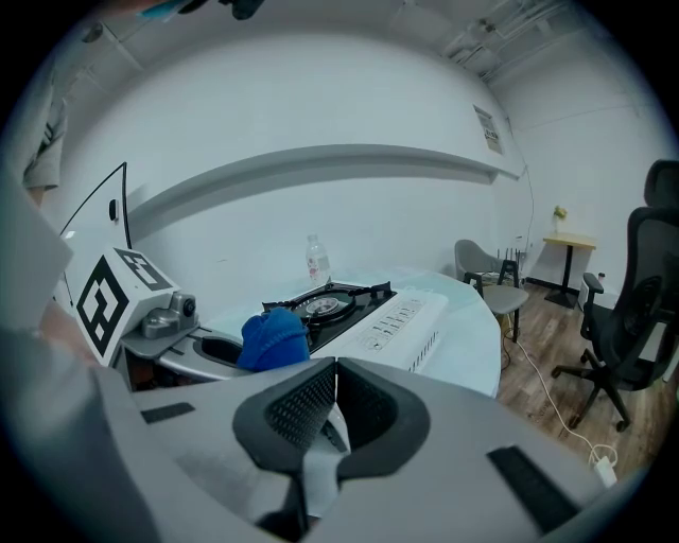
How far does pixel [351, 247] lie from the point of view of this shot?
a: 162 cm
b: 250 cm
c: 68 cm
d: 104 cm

d

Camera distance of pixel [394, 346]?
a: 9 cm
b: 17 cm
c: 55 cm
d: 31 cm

b

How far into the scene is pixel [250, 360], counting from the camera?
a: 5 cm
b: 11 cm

b

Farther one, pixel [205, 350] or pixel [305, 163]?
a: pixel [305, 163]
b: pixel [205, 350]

a

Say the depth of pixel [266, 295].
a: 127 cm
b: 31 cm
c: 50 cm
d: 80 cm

d

